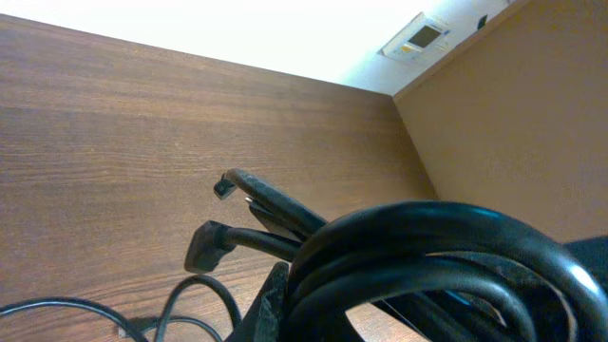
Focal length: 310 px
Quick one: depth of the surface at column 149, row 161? It's 44.1 centimetres away.
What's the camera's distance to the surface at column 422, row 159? I'd say 92.6 centimetres.
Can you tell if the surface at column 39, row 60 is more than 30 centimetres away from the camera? Yes
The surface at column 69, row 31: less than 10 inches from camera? No
